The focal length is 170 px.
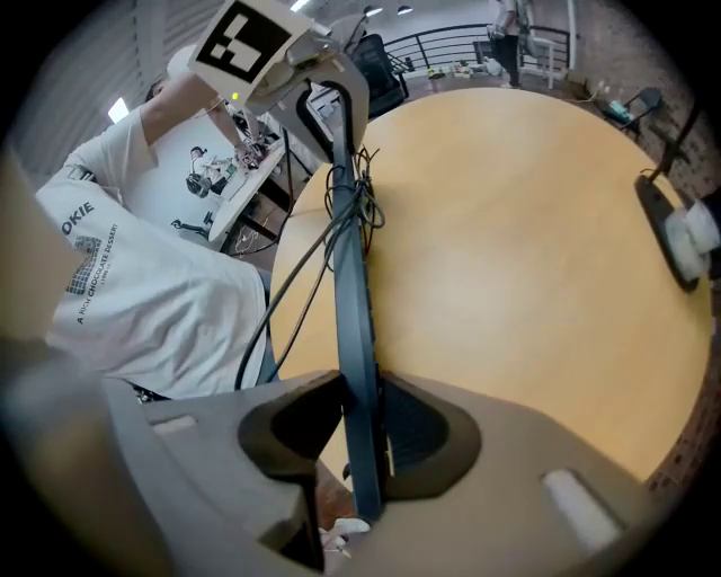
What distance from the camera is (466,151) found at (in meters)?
0.23

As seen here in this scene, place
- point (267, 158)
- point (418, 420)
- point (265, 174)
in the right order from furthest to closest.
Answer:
point (267, 158)
point (265, 174)
point (418, 420)

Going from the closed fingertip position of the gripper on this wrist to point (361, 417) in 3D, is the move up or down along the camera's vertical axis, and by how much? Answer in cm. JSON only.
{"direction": "down", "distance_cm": 3.2}

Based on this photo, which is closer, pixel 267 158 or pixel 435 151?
pixel 435 151

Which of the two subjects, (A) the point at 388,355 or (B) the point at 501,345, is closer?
(B) the point at 501,345

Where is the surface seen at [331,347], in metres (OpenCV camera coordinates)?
(-0.042, 0.087, 0.229)

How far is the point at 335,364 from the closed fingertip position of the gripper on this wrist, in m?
0.13

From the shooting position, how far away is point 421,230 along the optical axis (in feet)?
0.75

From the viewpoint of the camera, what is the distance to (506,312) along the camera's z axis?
0.15m

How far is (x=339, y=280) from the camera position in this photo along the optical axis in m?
0.12

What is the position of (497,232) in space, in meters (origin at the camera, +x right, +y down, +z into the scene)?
(0.172, -0.067, 0.177)

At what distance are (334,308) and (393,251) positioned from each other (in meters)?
0.12

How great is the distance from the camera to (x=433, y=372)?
0.548 ft

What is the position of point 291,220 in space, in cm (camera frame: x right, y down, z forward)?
(-17.2, -16.1, 38.5)

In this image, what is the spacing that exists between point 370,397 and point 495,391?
0.461 ft

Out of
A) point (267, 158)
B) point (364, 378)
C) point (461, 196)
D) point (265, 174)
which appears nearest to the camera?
point (364, 378)

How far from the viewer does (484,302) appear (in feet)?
0.54

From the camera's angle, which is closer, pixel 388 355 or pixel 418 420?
pixel 418 420

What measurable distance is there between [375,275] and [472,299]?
12.9cm

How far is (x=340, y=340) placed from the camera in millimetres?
109

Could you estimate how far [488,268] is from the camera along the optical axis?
0.564 feet

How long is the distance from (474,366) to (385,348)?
103mm

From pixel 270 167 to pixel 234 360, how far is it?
1.00 m

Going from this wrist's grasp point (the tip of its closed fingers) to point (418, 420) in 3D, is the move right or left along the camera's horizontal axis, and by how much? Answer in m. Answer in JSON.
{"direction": "right", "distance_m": 0.032}

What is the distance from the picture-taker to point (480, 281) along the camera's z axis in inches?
6.81

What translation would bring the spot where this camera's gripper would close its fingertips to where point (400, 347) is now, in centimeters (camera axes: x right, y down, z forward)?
(5.3, 2.0, 8.6)

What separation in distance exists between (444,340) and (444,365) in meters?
0.03
